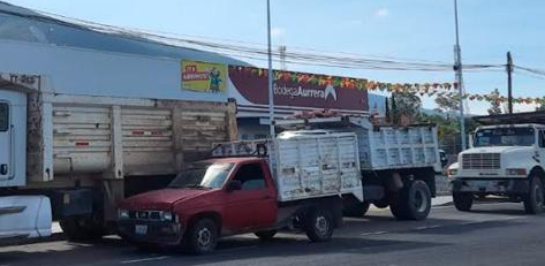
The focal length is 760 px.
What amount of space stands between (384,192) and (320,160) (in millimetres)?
4117

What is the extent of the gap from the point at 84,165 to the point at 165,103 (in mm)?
2446

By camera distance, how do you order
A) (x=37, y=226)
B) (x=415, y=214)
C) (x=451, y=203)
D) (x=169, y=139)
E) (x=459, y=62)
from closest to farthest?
(x=37, y=226), (x=169, y=139), (x=415, y=214), (x=451, y=203), (x=459, y=62)

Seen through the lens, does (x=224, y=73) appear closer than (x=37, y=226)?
No

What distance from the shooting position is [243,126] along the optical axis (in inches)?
1619

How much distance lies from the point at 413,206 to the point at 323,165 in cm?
492

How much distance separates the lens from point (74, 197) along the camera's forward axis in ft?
46.1

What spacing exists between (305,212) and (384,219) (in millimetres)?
6372

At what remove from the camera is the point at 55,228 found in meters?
17.4

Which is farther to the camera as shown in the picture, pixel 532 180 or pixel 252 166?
pixel 532 180

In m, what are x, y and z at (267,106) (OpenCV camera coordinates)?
(-0.26, -1.42, 40.97)

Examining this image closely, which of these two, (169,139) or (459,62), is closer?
(169,139)

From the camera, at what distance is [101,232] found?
15.3 meters

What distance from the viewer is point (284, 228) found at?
593 inches

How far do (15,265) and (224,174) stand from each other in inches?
159

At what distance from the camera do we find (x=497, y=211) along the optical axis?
2421cm

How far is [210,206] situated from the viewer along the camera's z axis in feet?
43.5

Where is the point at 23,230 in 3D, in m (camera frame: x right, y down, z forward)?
(-4.21, 1.67, 12.66)

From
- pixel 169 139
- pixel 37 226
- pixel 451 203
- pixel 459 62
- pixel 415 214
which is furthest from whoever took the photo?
pixel 459 62

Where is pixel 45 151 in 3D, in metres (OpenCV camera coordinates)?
(-4.04, 0.34, 13.29)

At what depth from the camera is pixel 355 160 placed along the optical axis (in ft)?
55.8

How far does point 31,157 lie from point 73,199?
1.20 m

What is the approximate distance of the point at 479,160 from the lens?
2316 cm
